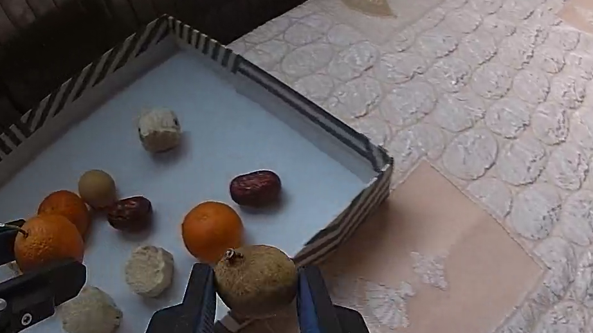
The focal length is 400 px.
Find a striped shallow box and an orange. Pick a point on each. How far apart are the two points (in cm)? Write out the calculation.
Striped shallow box: at (161, 28), depth ≈ 30.6 cm
Orange: at (211, 229), depth ≈ 19.5 cm
Gap in the image plane ≈ 15.7 cm
Depth gap = 30.6 - 19.5 = 11.1 cm
Total distance = √(gap in the image plane² + depth gap²) = √(15.7² + 11.1²) = 19.2 cm
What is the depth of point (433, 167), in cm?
21.8
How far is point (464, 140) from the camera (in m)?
0.223
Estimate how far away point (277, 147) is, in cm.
24.6
